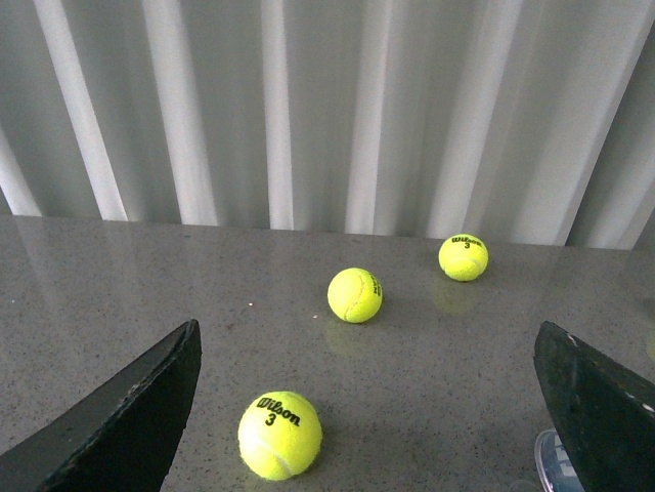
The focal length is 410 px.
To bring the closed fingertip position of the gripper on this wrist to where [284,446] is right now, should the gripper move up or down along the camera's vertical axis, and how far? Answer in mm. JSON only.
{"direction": "down", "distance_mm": 126}

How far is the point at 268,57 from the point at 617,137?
1.783ft

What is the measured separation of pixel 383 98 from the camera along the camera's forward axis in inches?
22.88

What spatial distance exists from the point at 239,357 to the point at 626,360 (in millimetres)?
457

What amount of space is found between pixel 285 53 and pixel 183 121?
185 millimetres

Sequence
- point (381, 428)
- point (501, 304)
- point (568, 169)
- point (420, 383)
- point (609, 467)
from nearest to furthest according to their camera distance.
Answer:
point (609, 467) < point (381, 428) < point (420, 383) < point (501, 304) < point (568, 169)

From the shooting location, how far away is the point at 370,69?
56.9 centimetres

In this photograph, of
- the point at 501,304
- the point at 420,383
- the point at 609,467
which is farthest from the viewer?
the point at 501,304

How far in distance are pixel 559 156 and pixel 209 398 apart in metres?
0.606

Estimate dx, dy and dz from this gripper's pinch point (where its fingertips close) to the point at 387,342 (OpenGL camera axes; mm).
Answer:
(63, -87, -387)

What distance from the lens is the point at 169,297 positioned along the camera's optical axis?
21.27 inches

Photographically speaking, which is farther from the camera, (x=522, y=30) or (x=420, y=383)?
(x=522, y=30)

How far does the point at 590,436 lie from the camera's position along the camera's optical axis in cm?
8.2

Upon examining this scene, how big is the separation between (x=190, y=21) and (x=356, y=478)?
574 mm

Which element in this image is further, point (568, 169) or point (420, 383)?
point (568, 169)

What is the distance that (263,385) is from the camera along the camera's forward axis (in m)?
0.423

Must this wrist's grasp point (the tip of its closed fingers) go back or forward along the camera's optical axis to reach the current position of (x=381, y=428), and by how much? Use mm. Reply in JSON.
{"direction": "forward", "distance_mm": 284}

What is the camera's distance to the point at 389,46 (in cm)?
54.1

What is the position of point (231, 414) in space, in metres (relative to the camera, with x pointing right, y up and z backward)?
(-0.091, -0.156, -0.391)

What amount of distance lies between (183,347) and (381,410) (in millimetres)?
354

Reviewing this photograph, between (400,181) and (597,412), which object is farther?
(400,181)

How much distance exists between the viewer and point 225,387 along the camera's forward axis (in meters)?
0.418

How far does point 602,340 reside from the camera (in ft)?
1.680

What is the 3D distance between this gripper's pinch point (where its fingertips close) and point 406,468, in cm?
30.9

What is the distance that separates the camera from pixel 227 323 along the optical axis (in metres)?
0.502

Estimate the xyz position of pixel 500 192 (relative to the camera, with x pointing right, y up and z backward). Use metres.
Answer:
(0.290, 0.100, -0.680)

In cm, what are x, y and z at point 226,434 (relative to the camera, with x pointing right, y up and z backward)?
(-9.2, -16.7, -37.3)
